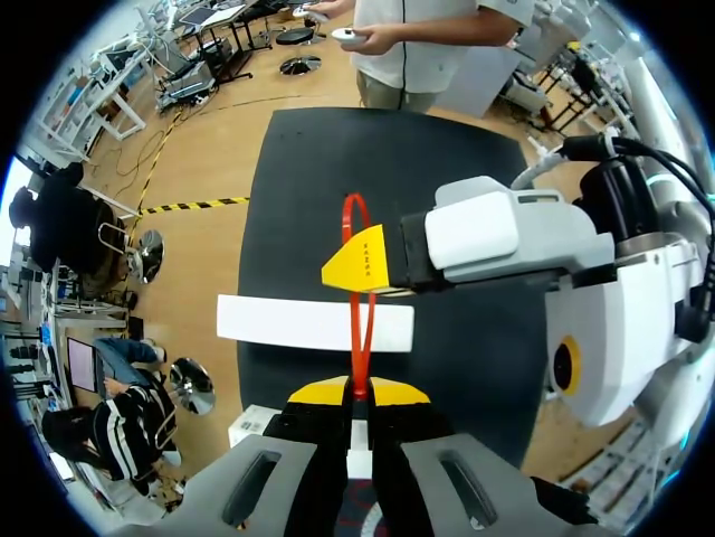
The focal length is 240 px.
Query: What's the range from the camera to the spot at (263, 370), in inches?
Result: 15.2 inches
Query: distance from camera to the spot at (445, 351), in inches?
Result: 16.3 inches
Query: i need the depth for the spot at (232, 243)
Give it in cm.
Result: 118.2 centimetres
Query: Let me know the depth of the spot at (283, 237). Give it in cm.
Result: 42.1 centimetres
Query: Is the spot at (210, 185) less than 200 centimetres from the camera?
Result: Yep
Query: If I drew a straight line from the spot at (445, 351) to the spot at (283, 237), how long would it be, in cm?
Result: 37.3 centimetres
